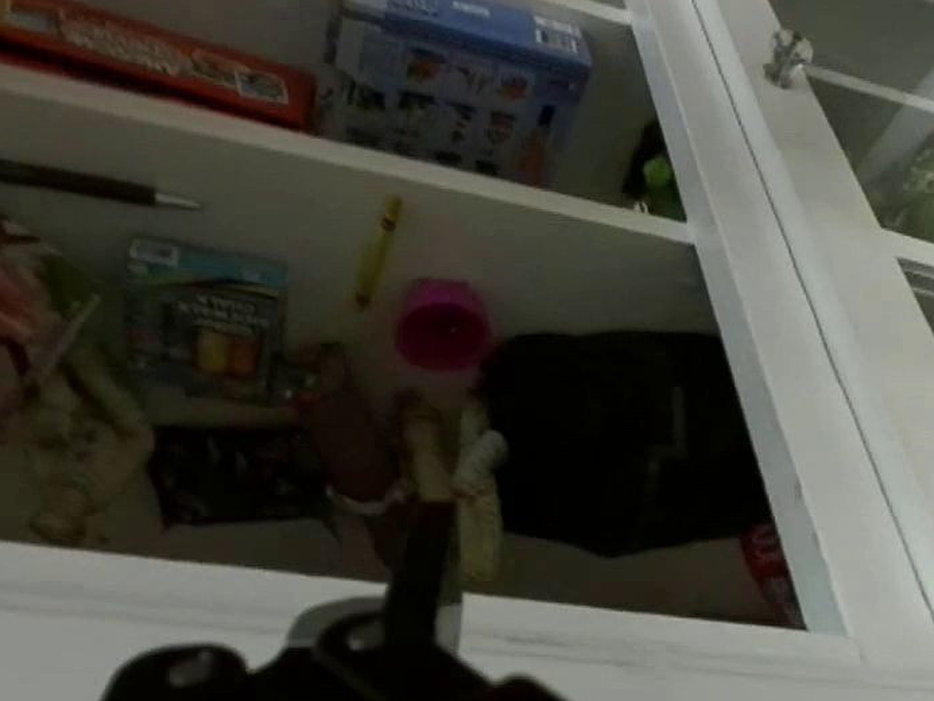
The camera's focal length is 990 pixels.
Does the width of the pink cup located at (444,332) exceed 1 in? yes
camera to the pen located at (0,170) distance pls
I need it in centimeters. It's 53.9 cm away.
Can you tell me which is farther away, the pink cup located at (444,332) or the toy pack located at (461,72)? The more distant is the toy pack.
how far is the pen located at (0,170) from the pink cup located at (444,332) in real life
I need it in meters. They're about 0.262 m apart.
